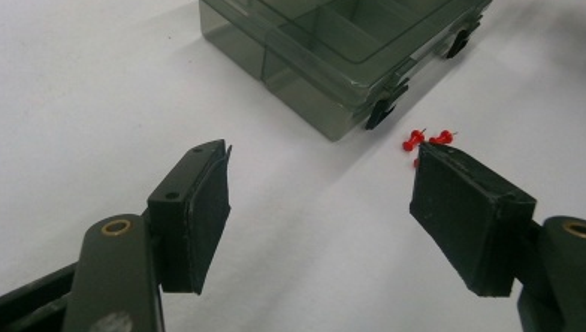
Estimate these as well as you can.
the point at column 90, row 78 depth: 0.192 meters
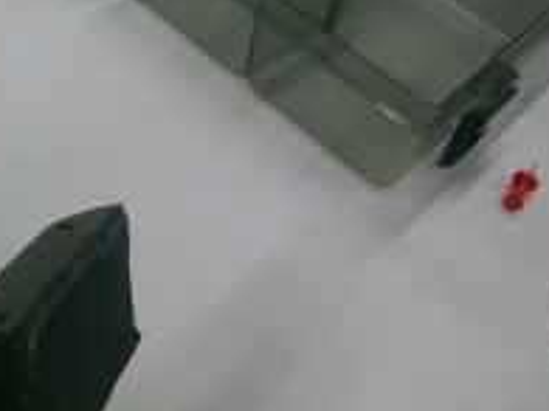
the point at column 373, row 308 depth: 0.177 meters
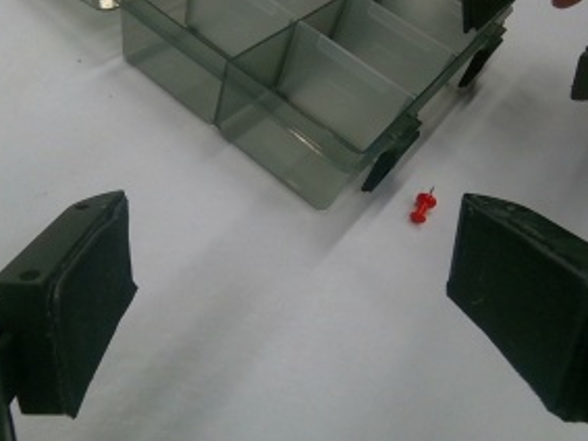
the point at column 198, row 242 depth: 0.175 meters
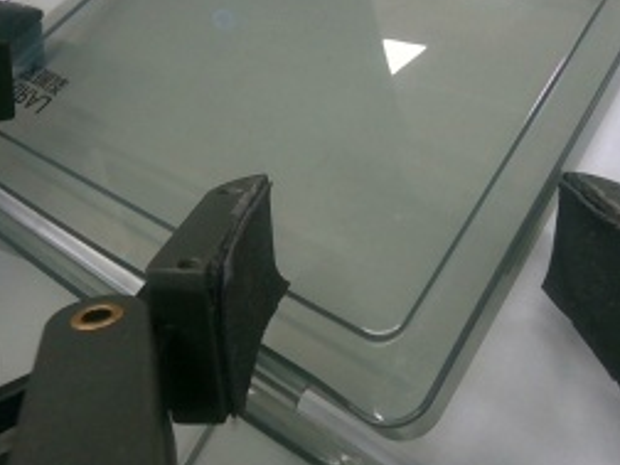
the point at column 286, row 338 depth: 0.128 meters
